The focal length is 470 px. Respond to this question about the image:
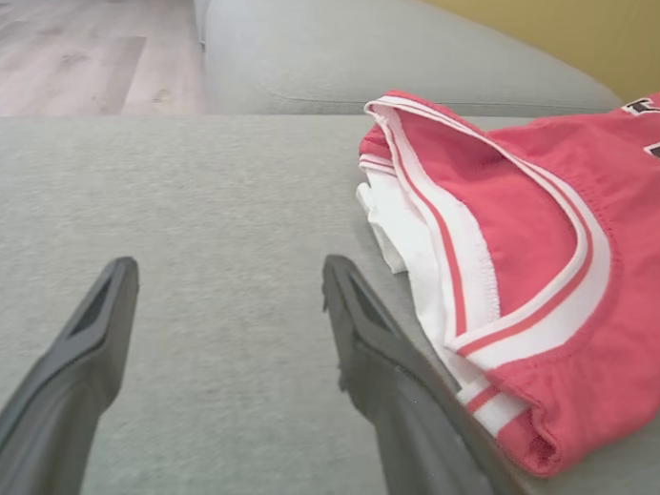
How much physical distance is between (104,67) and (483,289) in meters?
1.808

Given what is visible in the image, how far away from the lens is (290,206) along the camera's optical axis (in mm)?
264

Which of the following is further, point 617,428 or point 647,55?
point 647,55

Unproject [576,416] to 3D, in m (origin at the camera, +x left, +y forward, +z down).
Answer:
(-0.077, 0.167, 0.053)

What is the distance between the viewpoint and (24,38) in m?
1.817

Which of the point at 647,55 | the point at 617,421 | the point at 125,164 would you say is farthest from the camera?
the point at 647,55

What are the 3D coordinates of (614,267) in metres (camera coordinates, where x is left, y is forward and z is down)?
(-0.111, 0.210, 0.008)

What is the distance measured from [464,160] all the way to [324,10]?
76.6cm

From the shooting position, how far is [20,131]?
0.315m

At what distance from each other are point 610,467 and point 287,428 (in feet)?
0.357

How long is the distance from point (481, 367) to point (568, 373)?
0.027 metres

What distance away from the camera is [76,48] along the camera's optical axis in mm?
1780

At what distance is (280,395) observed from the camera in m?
0.170

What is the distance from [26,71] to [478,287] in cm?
184.8

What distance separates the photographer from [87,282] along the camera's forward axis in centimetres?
19.2

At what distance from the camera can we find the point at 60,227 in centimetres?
21.8

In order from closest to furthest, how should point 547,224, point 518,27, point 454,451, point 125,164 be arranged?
1. point 454,451
2. point 547,224
3. point 125,164
4. point 518,27

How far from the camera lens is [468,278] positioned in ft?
0.678

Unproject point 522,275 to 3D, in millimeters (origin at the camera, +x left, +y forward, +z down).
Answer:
(-75, 208, 11)

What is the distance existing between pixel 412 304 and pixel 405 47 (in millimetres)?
601

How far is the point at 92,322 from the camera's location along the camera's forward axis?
3.04 inches

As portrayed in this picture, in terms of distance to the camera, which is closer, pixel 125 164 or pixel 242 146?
pixel 125 164

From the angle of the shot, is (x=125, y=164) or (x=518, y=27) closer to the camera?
(x=125, y=164)
